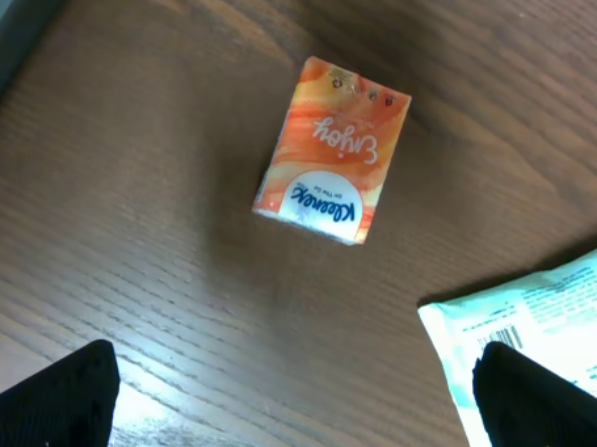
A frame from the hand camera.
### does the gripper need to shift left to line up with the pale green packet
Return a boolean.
false

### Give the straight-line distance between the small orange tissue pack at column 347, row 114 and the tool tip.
Estimated at 5.1 inches.

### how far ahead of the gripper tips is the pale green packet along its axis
Roughly 3.7 inches.

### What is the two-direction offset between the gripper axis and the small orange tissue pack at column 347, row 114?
Move the gripper 1.0 inches to the right and 1.1 inches up.

